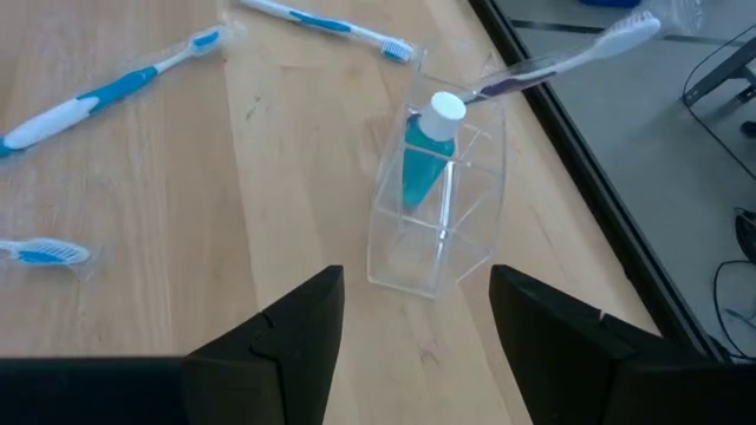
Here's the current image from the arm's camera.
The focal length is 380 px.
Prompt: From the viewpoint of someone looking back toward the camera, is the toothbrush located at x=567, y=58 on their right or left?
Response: left

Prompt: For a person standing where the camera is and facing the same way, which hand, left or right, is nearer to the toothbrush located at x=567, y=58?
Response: right

